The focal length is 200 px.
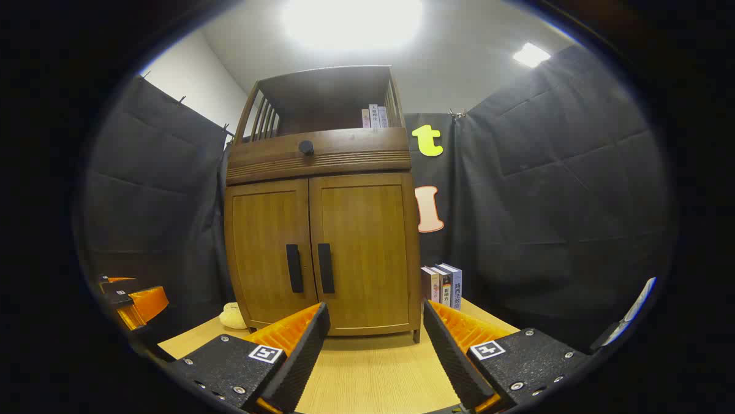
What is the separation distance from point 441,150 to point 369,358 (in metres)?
1.422

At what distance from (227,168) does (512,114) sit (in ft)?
4.372

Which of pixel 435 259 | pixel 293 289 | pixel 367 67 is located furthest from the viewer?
pixel 435 259

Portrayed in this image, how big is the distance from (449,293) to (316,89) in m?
1.149

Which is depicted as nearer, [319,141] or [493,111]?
[319,141]

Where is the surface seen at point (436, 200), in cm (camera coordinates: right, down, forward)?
(45.8, -4.9, 125.1)

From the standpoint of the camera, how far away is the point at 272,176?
1.701 feet

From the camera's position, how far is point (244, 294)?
473 mm

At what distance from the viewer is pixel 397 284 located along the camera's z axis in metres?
0.494

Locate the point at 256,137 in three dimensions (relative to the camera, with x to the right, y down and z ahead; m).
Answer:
(-0.493, -0.355, 0.729)

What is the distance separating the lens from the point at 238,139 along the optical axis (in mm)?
557

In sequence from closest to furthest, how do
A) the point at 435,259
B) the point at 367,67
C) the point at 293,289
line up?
1. the point at 293,289
2. the point at 367,67
3. the point at 435,259

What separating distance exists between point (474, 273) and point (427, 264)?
0.346m

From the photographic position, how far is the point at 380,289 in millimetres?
492

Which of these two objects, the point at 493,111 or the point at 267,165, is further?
the point at 493,111

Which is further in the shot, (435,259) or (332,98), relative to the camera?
(435,259)

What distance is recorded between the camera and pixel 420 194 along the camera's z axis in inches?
49.61

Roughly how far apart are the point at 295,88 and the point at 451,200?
1.201 metres

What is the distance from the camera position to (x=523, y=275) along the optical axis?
2.045ft

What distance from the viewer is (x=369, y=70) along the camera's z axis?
676mm

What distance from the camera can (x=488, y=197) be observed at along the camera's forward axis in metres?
0.925

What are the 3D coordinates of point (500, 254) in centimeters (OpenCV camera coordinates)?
(65.7, 26.1, 78.3)

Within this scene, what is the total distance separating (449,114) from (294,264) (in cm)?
156.3
